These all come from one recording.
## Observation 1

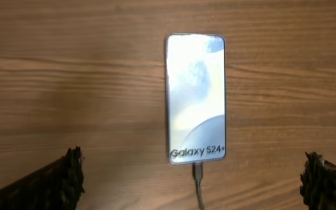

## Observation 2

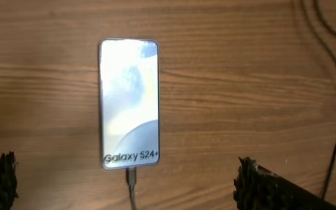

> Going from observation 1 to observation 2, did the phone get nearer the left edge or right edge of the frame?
left edge
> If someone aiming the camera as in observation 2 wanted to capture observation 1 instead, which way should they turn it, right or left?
left
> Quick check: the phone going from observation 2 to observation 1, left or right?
right
